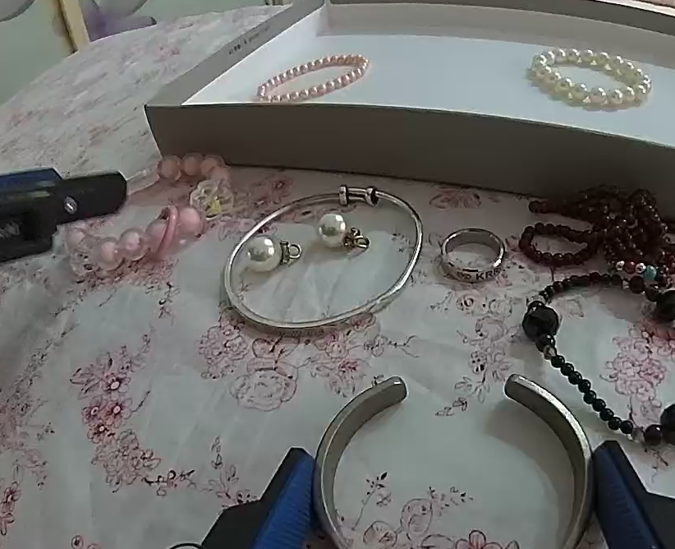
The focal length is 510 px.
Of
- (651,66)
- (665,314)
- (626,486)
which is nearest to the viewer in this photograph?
(626,486)

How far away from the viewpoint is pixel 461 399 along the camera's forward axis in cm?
12.9

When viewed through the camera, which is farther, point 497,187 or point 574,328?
point 497,187

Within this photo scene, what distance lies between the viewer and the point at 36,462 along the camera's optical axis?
0.143 meters

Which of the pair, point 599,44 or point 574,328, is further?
point 599,44

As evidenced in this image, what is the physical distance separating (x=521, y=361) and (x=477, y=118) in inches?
3.39

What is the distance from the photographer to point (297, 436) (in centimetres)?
13.2

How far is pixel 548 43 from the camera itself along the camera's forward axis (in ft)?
0.963

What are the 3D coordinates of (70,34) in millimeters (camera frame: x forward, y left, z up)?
(859, 578, 493)

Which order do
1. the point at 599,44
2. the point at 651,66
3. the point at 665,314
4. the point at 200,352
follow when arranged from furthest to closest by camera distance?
the point at 599,44 > the point at 651,66 > the point at 200,352 > the point at 665,314

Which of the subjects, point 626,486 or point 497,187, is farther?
point 497,187

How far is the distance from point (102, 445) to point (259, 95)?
0.691ft

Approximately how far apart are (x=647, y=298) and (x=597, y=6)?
0.815 feet

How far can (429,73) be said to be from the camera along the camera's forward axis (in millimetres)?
276

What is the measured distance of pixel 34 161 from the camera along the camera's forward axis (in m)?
0.324

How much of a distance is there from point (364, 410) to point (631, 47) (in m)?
0.303

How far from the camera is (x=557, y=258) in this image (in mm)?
155

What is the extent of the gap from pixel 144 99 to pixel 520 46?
0.265 metres

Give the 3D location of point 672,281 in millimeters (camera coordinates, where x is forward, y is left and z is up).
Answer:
(140, -108, 0)

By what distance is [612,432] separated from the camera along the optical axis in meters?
0.112

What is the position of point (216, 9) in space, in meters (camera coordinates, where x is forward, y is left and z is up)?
(1.311, 0.389, 0.765)

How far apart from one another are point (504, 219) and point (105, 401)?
0.506ft

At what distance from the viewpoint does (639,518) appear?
72mm
